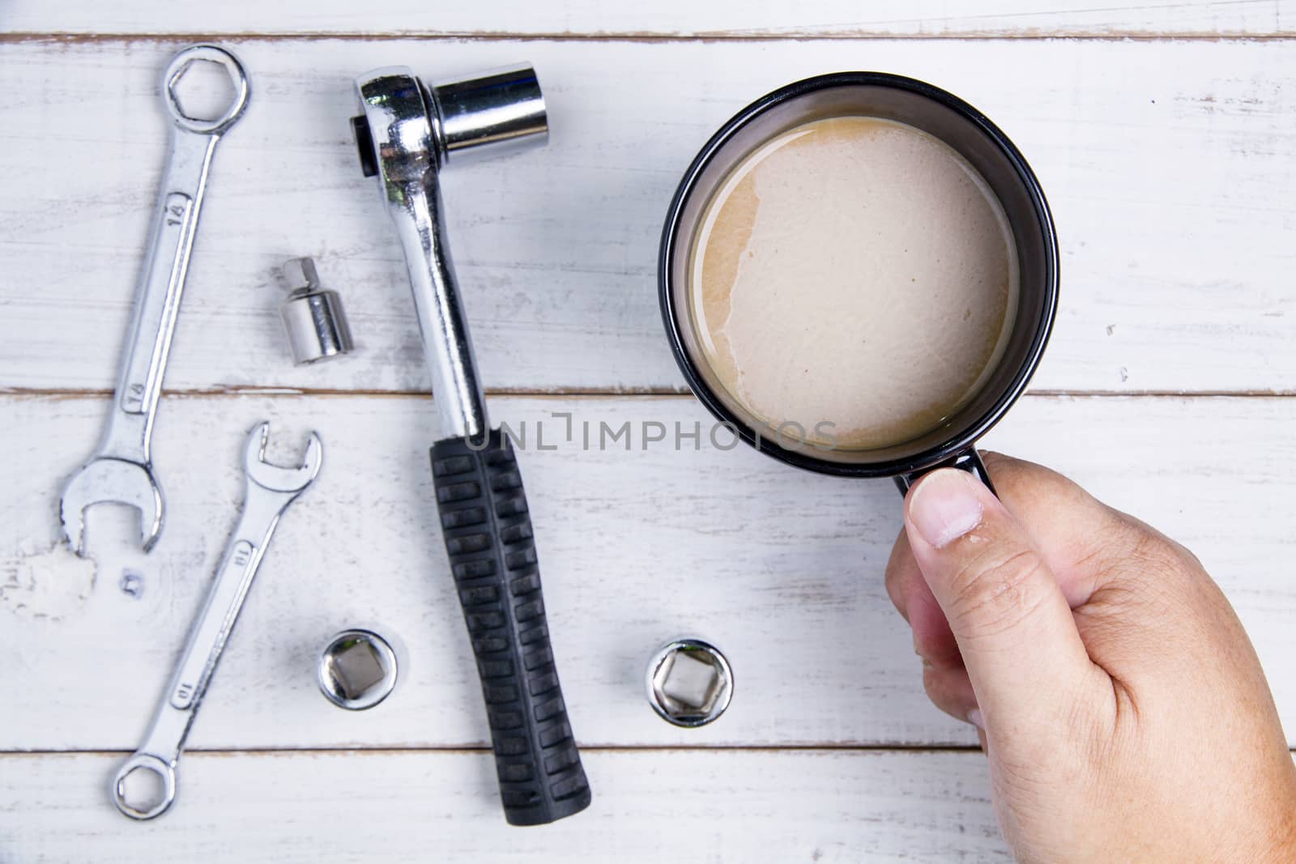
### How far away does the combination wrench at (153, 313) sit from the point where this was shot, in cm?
44.0

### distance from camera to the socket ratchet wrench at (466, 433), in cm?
41.5

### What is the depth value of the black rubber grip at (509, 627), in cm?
41.8

